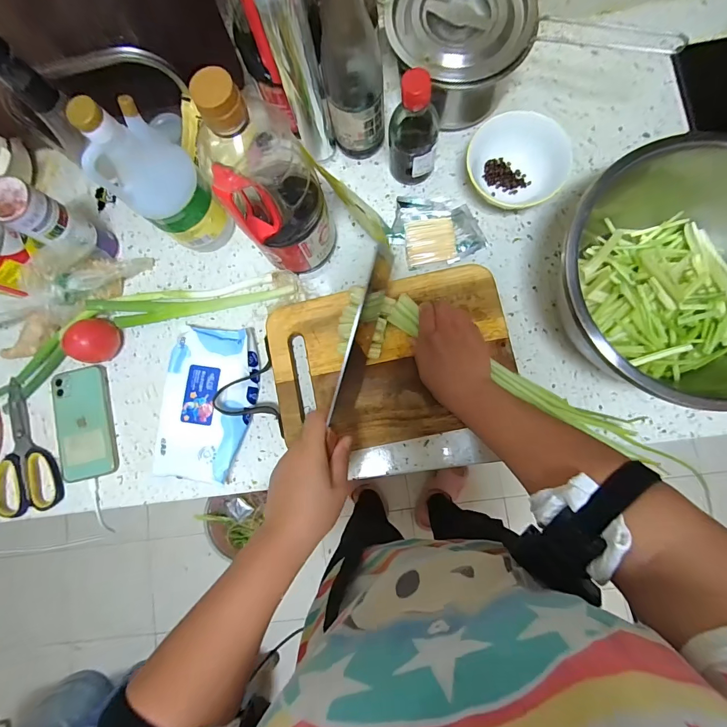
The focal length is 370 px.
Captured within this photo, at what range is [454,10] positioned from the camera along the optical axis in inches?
16.84

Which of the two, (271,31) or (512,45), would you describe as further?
(512,45)

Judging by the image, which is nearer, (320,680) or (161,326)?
(320,680)

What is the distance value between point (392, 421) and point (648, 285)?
1.105 ft

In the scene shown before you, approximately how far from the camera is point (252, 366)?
48.7 centimetres

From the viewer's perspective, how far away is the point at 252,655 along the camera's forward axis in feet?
0.948

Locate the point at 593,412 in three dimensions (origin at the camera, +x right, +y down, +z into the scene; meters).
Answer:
(0.288, 0.062, 0.467)

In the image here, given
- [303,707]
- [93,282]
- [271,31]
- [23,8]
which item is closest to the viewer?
[303,707]

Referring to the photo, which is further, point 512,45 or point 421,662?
point 512,45

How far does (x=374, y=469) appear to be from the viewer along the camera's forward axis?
0.472 metres

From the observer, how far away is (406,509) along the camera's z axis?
1.224 metres

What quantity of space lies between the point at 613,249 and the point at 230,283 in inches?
19.96

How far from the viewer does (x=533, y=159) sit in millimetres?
479

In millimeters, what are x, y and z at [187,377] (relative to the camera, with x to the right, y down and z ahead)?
(-228, 18, 483)

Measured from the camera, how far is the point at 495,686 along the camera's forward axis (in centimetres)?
18.0

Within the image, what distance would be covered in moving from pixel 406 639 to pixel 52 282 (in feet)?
1.832

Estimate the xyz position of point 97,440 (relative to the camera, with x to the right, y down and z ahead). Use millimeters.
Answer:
(-361, 104, 505)

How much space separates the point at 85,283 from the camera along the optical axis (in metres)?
0.506

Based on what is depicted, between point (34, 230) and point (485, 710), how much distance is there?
60.3cm

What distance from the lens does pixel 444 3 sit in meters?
0.430

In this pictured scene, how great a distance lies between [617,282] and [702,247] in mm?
110

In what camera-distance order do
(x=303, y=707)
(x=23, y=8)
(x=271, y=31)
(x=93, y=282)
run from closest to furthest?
(x=303, y=707) < (x=271, y=31) < (x=23, y=8) < (x=93, y=282)

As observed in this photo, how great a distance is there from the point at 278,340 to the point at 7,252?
1.108 feet
